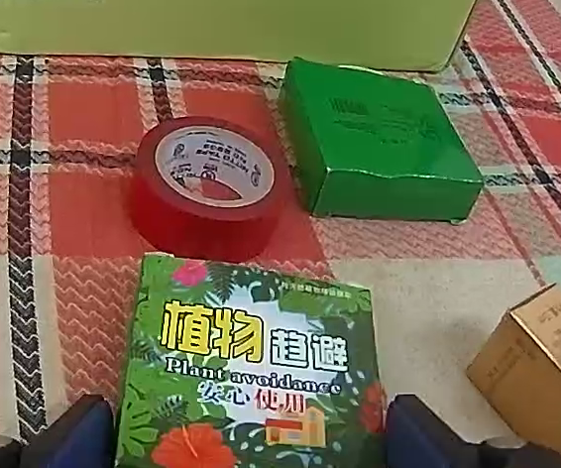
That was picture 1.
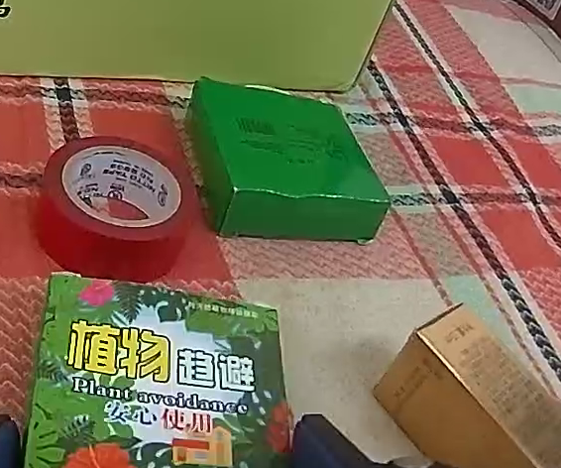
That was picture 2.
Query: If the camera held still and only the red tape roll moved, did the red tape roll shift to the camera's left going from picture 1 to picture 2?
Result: yes
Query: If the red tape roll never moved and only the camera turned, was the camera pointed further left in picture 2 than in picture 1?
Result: no
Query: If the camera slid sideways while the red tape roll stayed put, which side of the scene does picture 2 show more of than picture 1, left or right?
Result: right
